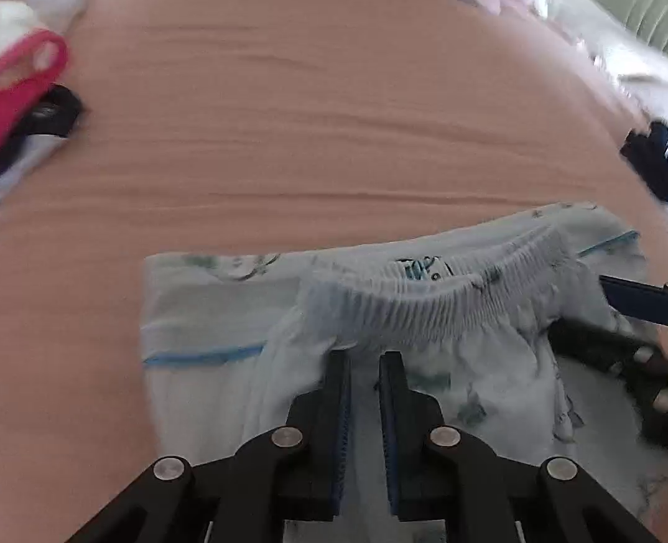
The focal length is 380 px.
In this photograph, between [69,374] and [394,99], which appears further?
[394,99]

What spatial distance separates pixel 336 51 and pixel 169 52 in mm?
132

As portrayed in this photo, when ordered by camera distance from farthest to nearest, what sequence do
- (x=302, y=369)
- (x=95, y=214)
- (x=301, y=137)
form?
1. (x=301, y=137)
2. (x=95, y=214)
3. (x=302, y=369)

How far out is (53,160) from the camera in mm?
163

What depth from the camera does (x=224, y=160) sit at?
18.7cm

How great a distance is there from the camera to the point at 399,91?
0.26 m

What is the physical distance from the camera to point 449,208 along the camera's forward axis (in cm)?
20.2

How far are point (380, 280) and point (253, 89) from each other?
0.17 meters

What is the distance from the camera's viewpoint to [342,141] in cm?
21.2

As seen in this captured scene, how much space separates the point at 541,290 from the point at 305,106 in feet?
0.57

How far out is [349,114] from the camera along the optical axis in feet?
0.75

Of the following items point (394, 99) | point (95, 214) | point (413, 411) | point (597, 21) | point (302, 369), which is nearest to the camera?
point (413, 411)

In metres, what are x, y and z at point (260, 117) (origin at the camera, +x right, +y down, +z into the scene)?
(-0.044, -0.089, 0.210)

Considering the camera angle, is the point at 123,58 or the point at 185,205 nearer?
the point at 185,205

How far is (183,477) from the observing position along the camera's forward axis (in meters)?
0.07

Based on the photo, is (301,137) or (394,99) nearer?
(301,137)

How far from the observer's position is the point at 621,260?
17.1cm

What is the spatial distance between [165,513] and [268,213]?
140 millimetres

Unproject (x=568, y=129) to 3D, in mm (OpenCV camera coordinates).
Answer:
(224, -137, 302)

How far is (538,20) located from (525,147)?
0.55 metres

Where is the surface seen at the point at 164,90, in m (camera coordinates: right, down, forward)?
(-0.111, -0.114, 0.209)

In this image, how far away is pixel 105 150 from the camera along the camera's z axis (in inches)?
6.87

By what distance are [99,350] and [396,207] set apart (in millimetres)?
154
